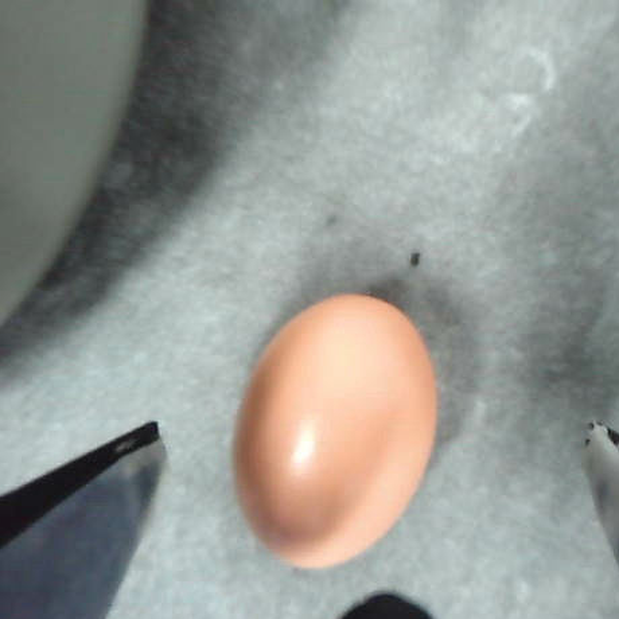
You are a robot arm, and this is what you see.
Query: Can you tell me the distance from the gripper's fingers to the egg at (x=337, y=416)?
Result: 0.015 meters
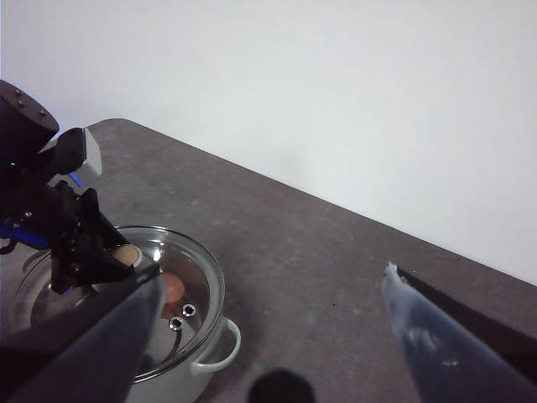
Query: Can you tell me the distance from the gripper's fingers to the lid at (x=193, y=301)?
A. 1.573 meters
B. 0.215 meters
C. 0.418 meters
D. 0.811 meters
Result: C
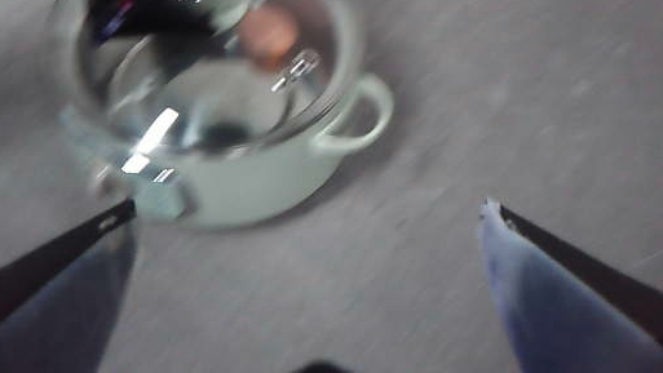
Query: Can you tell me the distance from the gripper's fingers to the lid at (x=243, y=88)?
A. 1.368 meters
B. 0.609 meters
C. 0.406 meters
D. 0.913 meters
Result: C
